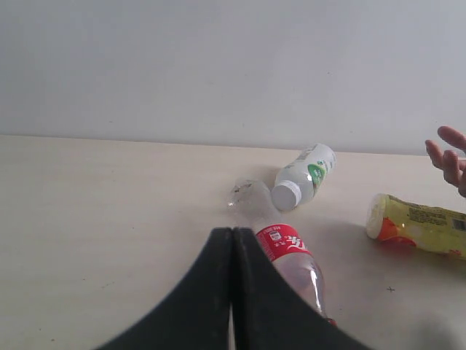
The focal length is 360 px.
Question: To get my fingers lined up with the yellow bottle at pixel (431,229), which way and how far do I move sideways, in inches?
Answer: 10 inches to the right

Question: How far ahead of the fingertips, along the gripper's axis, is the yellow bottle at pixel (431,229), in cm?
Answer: about 30 centimetres

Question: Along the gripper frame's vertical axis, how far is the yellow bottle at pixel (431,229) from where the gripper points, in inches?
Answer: 7 inches down

